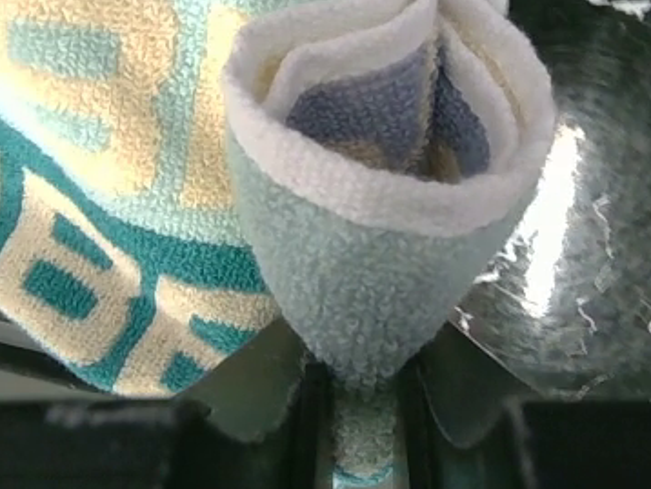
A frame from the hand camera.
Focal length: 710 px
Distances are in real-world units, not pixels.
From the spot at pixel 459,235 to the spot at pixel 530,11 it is 5.6 cm.
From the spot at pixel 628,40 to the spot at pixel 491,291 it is 7.7 cm.
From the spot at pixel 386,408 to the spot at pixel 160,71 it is 6.5 cm.
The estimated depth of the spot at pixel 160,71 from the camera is 11.9 cm.
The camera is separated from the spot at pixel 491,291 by 17.2 cm.
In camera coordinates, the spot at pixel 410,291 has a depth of 8.1 cm.
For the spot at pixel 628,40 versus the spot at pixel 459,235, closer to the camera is the spot at pixel 459,235.
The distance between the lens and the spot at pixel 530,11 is 11.2 cm.
